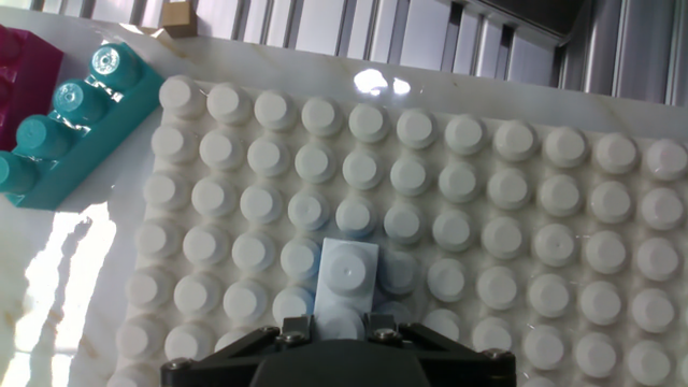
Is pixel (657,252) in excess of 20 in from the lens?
No.
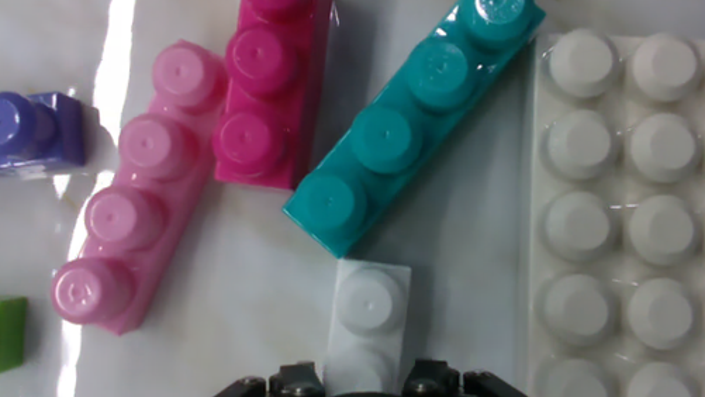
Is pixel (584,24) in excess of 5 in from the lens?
Yes.
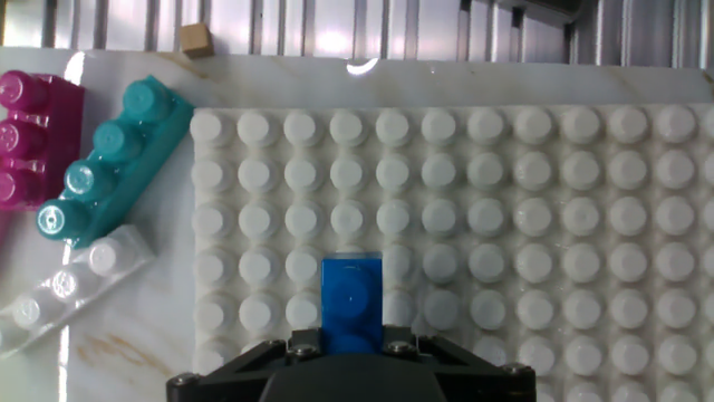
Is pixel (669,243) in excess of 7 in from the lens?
Yes.
